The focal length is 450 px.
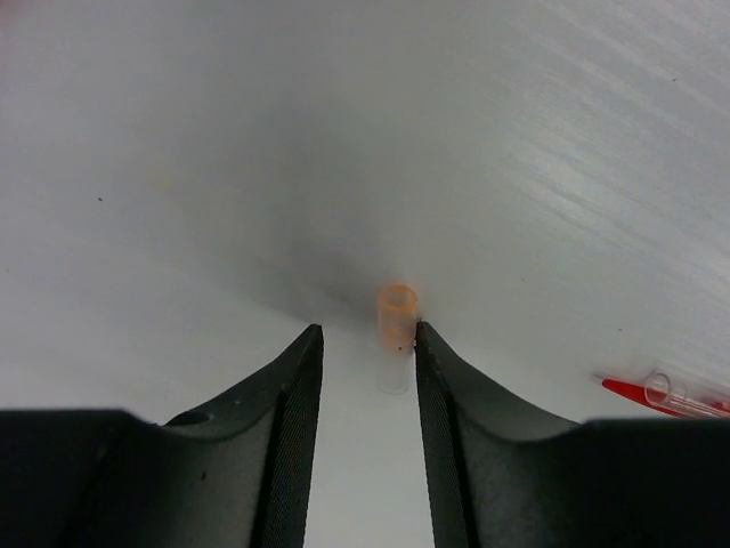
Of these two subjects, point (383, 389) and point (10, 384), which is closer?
point (383, 389)

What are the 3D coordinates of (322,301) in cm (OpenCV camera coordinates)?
(-1.7, 0.9, 15.1)

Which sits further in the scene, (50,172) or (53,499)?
(50,172)

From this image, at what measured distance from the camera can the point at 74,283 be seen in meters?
0.164

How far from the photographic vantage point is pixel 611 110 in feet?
0.338

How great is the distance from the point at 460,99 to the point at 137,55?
82mm

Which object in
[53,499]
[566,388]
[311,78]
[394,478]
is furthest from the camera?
[394,478]

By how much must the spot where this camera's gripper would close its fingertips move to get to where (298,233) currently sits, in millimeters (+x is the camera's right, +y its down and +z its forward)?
(-21, -31, -13)

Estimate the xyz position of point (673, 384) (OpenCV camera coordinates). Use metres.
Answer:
(0.102, 0.036, 0.149)

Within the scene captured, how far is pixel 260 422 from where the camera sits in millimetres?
70

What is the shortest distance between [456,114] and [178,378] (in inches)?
6.03

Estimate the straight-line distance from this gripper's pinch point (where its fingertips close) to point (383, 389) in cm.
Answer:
3.4

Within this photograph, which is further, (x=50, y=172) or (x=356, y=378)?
(x=356, y=378)

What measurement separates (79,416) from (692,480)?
46 mm

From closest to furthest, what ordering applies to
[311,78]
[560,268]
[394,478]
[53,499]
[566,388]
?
[53,499] → [311,78] → [560,268] → [566,388] → [394,478]

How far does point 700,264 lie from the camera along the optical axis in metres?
0.122

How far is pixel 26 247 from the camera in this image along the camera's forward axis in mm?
157

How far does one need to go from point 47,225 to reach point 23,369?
0.094 m

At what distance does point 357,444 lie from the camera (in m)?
0.196

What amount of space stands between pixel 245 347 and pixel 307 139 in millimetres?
87

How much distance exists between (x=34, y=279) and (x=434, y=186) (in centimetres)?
15.2

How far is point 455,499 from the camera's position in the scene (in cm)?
7.5

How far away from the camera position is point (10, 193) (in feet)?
0.471

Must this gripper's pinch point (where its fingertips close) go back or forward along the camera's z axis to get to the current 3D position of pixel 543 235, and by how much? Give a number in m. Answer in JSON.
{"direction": "back", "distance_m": 0.025}

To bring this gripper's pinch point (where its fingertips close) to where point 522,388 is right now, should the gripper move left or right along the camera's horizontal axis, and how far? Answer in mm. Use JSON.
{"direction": "right", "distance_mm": 56}

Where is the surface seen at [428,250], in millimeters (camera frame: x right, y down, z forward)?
(17, -7, 133)

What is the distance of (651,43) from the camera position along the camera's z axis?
0.094 meters
